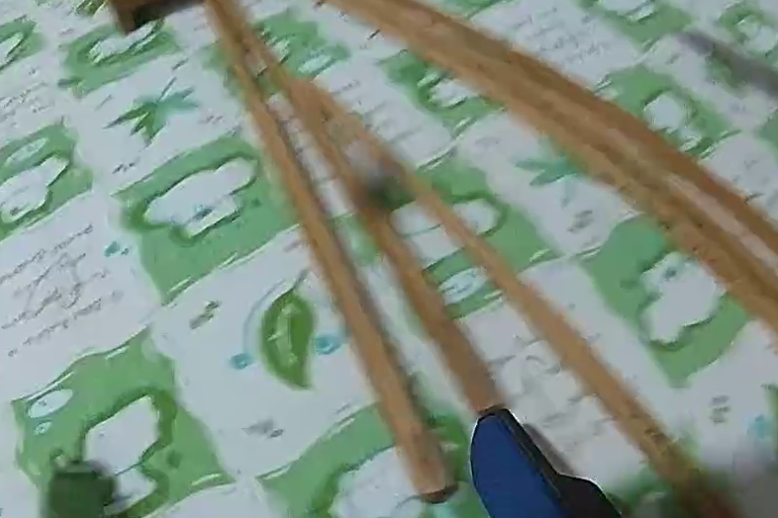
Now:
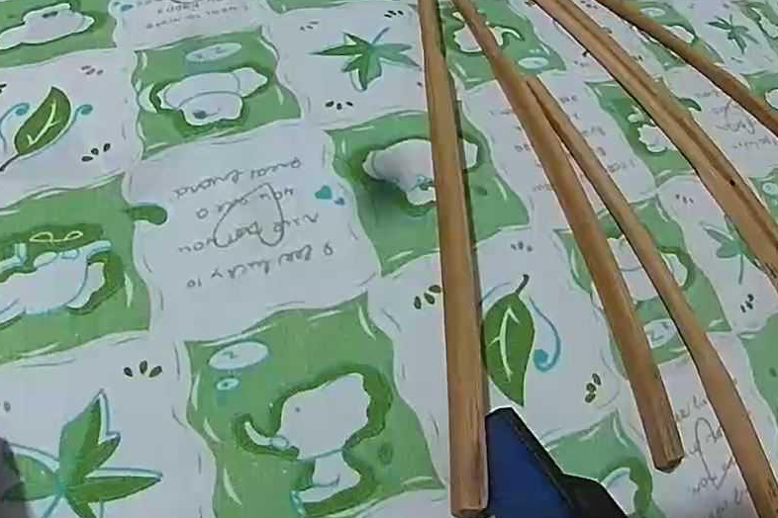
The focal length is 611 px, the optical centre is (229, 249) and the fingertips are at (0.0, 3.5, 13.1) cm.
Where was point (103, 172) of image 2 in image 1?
out of view
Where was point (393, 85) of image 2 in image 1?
[175, 132]
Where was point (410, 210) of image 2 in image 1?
[186, 241]
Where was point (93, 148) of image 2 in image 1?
out of view
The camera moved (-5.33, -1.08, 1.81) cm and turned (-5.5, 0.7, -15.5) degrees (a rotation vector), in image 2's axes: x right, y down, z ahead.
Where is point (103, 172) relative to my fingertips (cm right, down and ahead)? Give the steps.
In image 1: out of view, so can't triangulate
Estimated depth ~ 15.0 cm
Right of the camera = (x - centre x) * depth / focal length = (103 - 229) * 15.0 / 611 = -3.1 cm
Down from the camera = (y - centre y) * depth / focal length = (172 - 249) * 15.0 / 611 = -1.9 cm
From the fingertips = (right, down, depth) - fingertips = (-3.1, -1.9, 15.0) - (0.0, 3.5, 13.1) = (-3.1, -5.4, 1.9) cm
Between the fingers? no
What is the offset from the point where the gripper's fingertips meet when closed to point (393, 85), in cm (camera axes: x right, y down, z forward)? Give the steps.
In image 1: (175, 132)
Lens distortion: small
With the camera's turn undone = (175, 132) rotated by (5.5, -0.7, 15.5) degrees = (208, 59)
Shift in x = 208 - 393 = -185 px
Pixels from centre = 208 - 229 = -21 px
Depth = (focal length * move right - pixels from centre * move ahead) / shift = (611 * (-5.33) - (-21) * 1.81) / (-185) = (-3256.63 - (-38.01)) / (-185) = -3218.62 / (-185) = 17.4 cm
Right of the camera ~ 4.9 cm
Down from the camera ~ -4.9 cm
From the fingertips = (right, down, depth) - fingertips = (4.9, -4.9, 17.4) - (0.0, 3.5, 13.1) = (4.9, -8.4, 4.3) cm
Between the fingers? no
